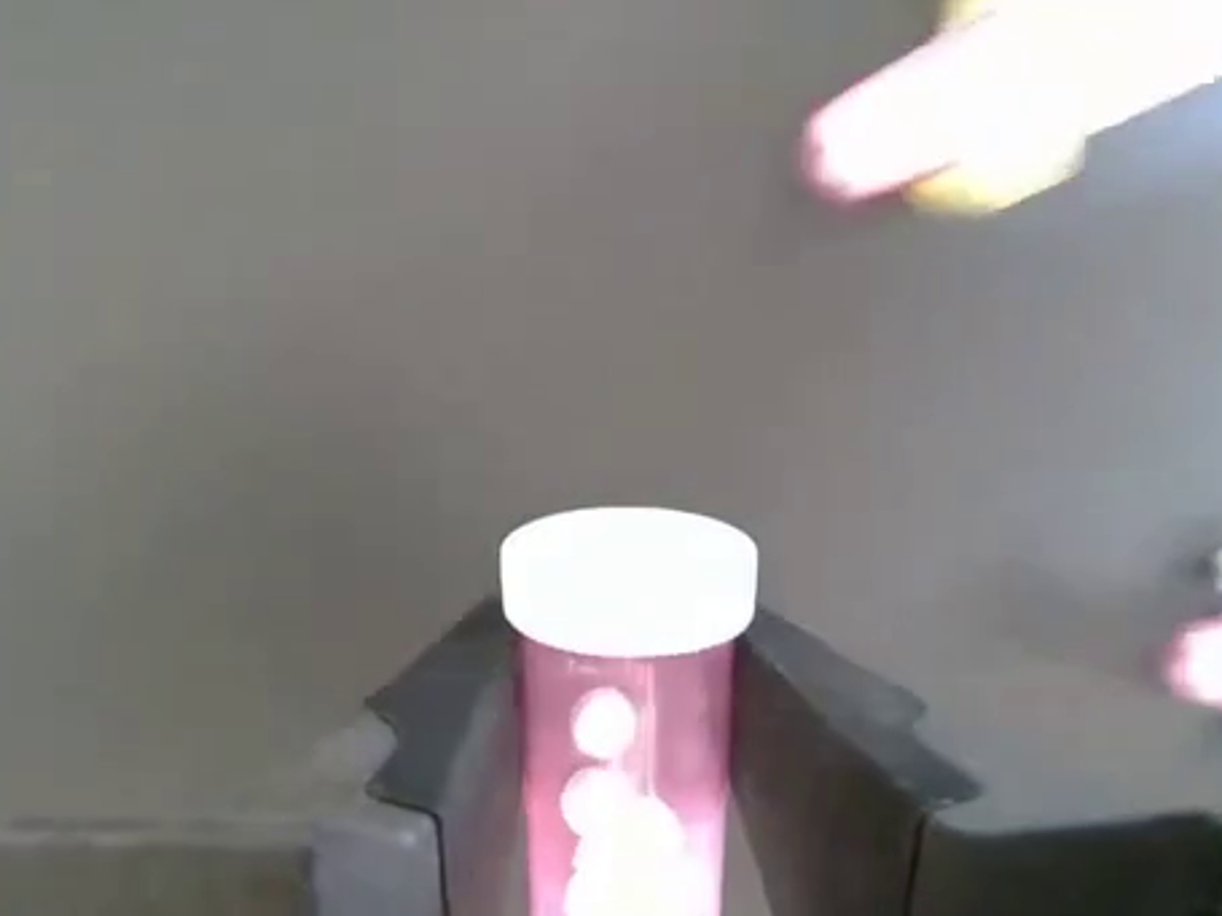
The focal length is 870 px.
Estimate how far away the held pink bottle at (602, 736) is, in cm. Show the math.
True span ≈ 2.1 cm
Endpoints: (525, 736), (729, 736)
Span in the image = 729 − 525 = 204 px
Distance from the camera = focal length × true span ÷ span in the image = 870 × 2.1 ÷ 204 = 9.0 cm
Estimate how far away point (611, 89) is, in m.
0.17
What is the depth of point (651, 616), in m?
0.09
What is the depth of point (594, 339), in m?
0.17
